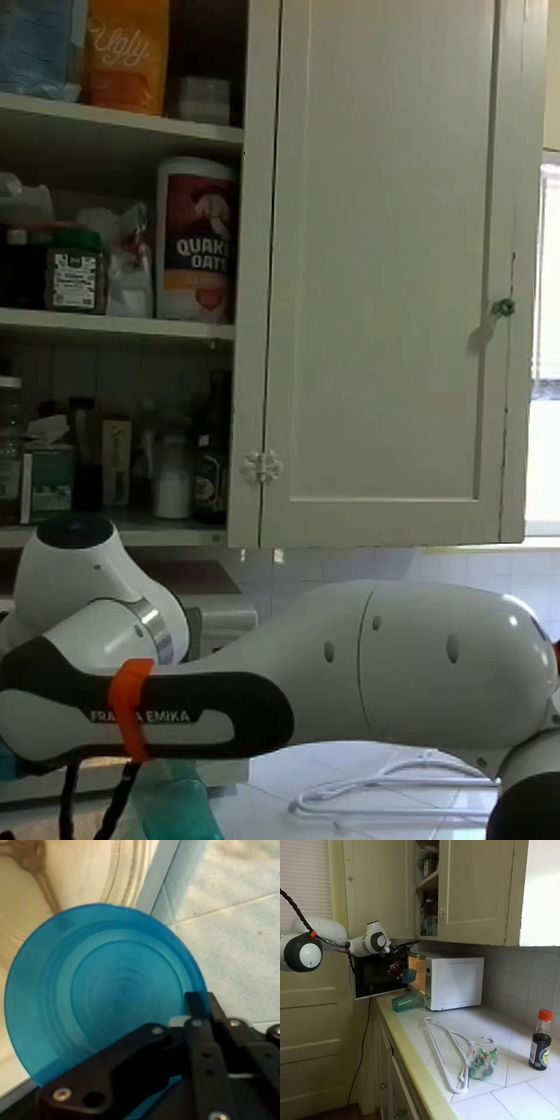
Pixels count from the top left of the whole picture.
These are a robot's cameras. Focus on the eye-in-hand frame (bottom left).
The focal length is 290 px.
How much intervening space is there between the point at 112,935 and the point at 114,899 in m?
0.09

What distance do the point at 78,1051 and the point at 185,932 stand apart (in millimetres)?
151

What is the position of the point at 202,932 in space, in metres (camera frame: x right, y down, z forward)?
(0.059, -0.044, 0.264)

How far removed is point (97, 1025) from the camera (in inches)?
7.47

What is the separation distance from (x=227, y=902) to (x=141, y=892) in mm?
78

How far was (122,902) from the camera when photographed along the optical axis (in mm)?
240

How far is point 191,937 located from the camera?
0.27 metres

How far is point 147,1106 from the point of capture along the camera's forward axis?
0.12 m

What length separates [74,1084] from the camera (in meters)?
0.09

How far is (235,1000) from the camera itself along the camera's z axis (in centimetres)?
26.6

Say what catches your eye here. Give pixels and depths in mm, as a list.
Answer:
- blue bowl (112,989): 184 mm

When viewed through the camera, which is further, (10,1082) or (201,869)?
(201,869)

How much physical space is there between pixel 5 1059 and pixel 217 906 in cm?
23.4

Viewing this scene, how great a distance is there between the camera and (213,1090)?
77 mm

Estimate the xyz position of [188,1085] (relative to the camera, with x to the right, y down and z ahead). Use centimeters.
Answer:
(1.5, 3.2, 8.5)

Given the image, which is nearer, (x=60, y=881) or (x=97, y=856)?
(x=97, y=856)

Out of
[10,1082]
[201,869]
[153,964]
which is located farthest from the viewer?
[201,869]

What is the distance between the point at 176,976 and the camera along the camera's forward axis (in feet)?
0.57
